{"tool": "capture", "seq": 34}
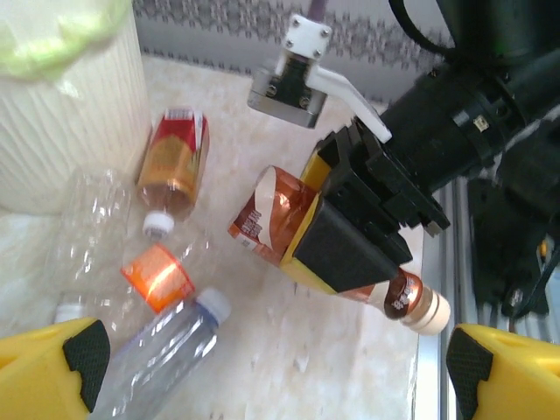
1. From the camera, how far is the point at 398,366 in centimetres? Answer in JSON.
{"answer_cm": 31.3}
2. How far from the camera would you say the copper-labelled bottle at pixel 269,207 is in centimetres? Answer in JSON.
{"answer_cm": 21.4}
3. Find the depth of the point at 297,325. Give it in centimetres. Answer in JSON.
{"answer_cm": 33.5}
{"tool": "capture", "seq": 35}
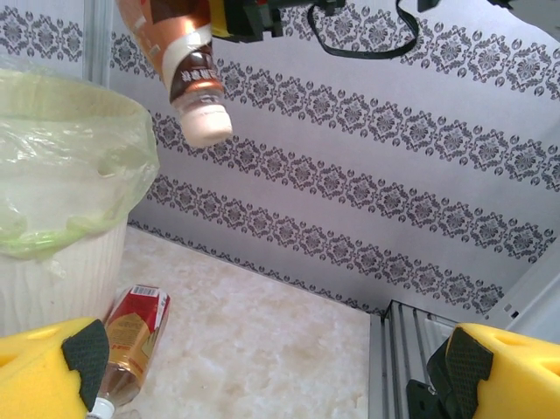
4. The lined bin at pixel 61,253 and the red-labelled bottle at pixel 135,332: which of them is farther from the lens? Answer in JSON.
{"answer": "red-labelled bottle"}
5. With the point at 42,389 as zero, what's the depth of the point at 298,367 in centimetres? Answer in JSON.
{"answer_cm": 42.4}
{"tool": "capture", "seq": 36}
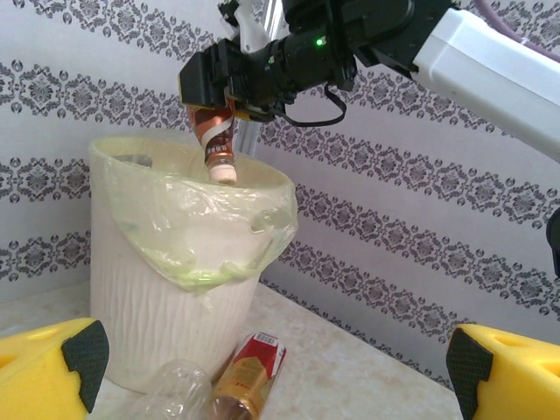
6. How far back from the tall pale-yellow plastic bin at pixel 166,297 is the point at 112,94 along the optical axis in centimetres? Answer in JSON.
{"answer_cm": 18.8}
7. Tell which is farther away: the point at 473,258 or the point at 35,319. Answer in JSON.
{"answer": "point at 473,258"}
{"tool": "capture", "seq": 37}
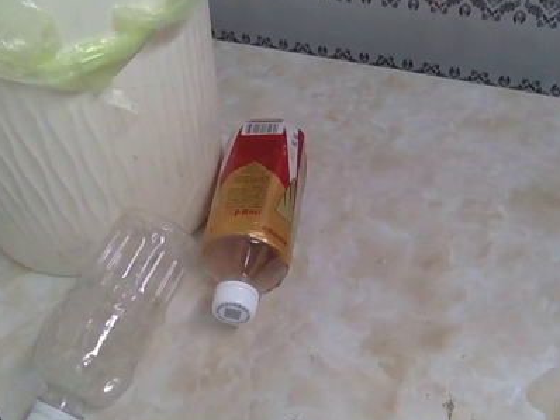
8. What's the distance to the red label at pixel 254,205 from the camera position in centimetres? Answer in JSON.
{"answer_cm": 40.0}
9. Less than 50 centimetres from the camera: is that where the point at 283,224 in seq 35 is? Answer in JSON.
{"answer": false}
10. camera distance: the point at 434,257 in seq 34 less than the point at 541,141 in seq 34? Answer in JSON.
{"answer": false}
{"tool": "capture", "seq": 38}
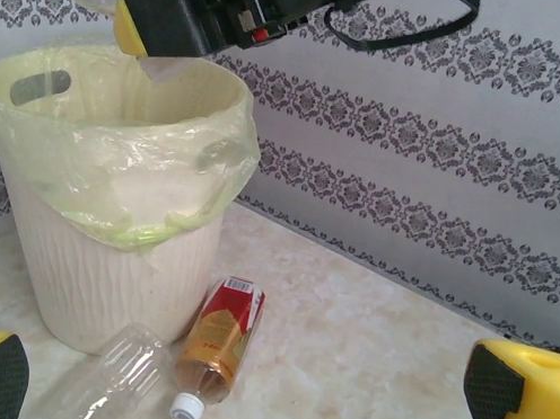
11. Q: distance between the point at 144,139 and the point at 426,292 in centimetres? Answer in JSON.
{"answer_cm": 59.7}
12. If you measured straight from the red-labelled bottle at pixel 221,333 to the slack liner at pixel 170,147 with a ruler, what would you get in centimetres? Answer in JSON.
{"answer_cm": 22.8}
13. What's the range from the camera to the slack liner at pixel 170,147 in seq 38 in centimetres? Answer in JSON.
{"answer_cm": 35.3}
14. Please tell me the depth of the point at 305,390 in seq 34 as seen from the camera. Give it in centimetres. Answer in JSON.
{"answer_cm": 29.7}
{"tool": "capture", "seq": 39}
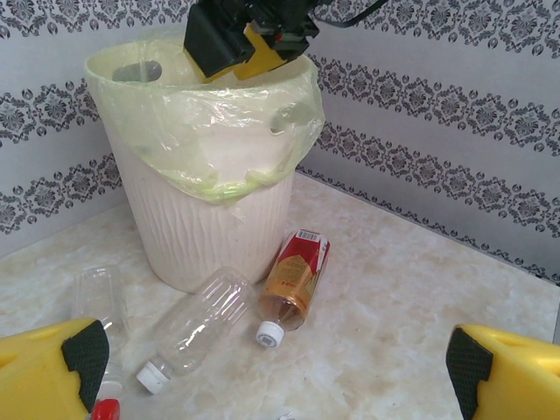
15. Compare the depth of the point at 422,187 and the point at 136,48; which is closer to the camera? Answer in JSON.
{"answer": "point at 136,48"}
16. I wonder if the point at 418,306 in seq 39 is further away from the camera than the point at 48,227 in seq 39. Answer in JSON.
{"answer": false}
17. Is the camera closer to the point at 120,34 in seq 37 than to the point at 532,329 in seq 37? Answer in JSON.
{"answer": true}
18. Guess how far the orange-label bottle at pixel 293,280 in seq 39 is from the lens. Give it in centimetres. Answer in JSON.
{"answer_cm": 44.2}
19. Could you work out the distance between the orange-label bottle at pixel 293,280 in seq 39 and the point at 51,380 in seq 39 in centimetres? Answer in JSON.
{"answer_cm": 38.0}
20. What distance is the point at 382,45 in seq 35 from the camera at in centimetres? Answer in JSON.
{"answer_cm": 57.0}
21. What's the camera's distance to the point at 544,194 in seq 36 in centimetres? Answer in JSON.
{"answer_cm": 55.6}
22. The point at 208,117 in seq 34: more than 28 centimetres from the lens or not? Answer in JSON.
{"answer": true}
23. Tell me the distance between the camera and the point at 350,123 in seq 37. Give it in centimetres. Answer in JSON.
{"answer_cm": 57.7}
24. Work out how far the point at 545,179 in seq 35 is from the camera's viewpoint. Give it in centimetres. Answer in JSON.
{"answer_cm": 56.9}
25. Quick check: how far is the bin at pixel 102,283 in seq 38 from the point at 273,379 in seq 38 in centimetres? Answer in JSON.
{"answer_cm": 23.0}
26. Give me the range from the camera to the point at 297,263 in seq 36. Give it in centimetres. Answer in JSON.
{"answer_cm": 84.2}
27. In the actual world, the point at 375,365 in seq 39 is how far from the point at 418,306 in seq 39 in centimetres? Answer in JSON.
{"answer_cm": 12.5}
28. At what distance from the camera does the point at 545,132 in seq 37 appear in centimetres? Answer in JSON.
{"answer_cm": 53.9}
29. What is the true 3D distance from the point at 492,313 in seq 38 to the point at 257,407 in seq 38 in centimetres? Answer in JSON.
{"answer_cm": 43.3}
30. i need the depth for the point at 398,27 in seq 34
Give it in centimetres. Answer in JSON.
{"answer_cm": 57.0}
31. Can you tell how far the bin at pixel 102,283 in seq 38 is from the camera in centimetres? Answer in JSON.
{"answer_cm": 43.0}
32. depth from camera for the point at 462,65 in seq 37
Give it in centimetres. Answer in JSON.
{"answer_cm": 68.9}
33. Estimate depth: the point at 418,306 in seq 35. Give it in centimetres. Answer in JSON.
{"answer_cm": 70.3}
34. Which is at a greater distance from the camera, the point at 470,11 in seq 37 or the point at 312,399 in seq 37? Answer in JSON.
{"answer": "point at 470,11 in seq 37"}
